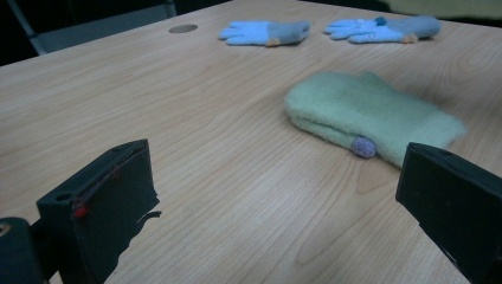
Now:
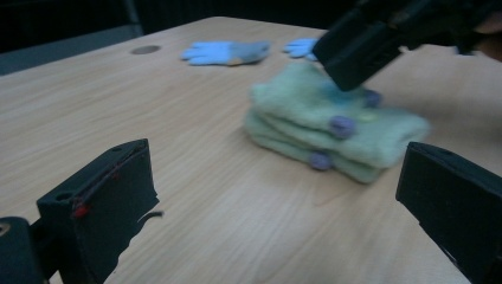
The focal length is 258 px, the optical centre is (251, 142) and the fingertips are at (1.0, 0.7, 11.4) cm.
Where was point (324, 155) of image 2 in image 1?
[369, 142]
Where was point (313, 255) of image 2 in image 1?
[357, 240]
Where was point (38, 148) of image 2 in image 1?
[86, 121]
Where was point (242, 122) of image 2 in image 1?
[281, 104]
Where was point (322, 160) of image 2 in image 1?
[367, 147]
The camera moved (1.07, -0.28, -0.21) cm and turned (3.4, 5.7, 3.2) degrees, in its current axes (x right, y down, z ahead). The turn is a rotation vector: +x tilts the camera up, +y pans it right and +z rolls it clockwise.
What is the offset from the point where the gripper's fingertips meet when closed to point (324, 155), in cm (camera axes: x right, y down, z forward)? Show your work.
Same point in image 1: (369, 142)
Lens distortion: small
Corrected for the turn = (369, 142) rotated by (-3.4, -5.7, -3.2) degrees = (340, 151)
Parallax in x = 340 − 324 = 16 px
Pixels from centre = 340 − 251 = 89 px
Depth = (focal length × move right − pixels from centre × move ahead) ÷ parallax = (258 × 1.07 − 89 × (-0.21)) ÷ 16 = (276.06 − (-18.69)) ÷ 16 = 294.75 ÷ 16 = 18.4 cm
Right of the camera = (x − centre x) × depth ÷ focal length = (324 − 251) × 18.4 ÷ 258 = 5.2 cm
Down from the camera = (y − centre y) × depth ÷ focal length = (155 − 142) × 18.4 ÷ 258 = 0.9 cm
From the fingertips = (right, down, depth) − fingertips = (5.2, 0.9, 18.4) − (1.0, 0.7, 11.4) = (4.2, 0.2, 7.0) cm
Between the fingers? no
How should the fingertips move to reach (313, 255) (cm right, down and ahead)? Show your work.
Same point in image 1: (357, 240)
Lens distortion: small
Corrected for the turn = (357, 240) rotated by (-3.4, -5.7, -3.2) degrees = (336, 249)
Parallax in x = 336 − 313 = 23 px
Pixels from centre = 336 − 251 = 85 px
Depth = (focal length × move right − pixels from centre × move ahead) ÷ parallax = (258 × 1.07 − 85 × (-0.21)) ÷ 23 = (276.06 − (-17.85)) ÷ 23 = 293.91 ÷ 23 = 12.8 cm
Right of the camera = (x − centre x) × depth ÷ focal length = (313 − 251) × 12.8 ÷ 258 = 3.1 cm
Down from the camera = (y − centre y) × depth ÷ focal length = (255 − 142) × 12.8 ÷ 258 = 5.6 cm
From the fingertips = (right, down, depth) − fingertips = (3.1, 5.6, 12.8) − (1.0, 0.7, 11.4) = (2.1, 4.9, 1.4) cm
Between the fingers? no
